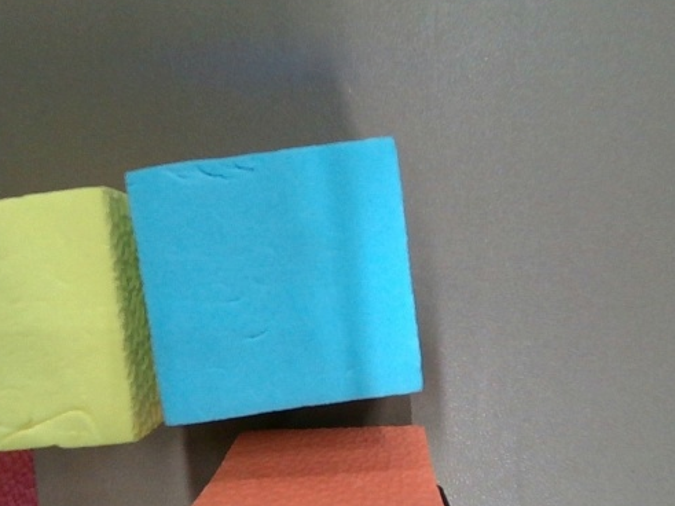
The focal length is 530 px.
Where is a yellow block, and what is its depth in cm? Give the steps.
Location: (36, 345)
Opposite edges: (19, 198), (40, 446)
Size in the image = sqrt((40 - 19)^2 + (446 - 198)^2) = 249 px
Physical size: about 5.7 cm
Distance = focal length * physical size / size in the image = 530 * 5.7 / 249 = 12.1 cm
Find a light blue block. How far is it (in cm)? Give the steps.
Location: (274, 253)
Opposite edges: (145, 298), (407, 261)
Size in the image = sqrt((407 - 145)^2 + (298 - 261)^2) = 265 px
Physical size: about 6.0 cm
Distance = focal length * physical size / size in the image = 530 * 6.0 / 265 = 12.0 cm
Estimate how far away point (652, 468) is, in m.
0.19
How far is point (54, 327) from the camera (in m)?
0.12
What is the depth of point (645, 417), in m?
0.19
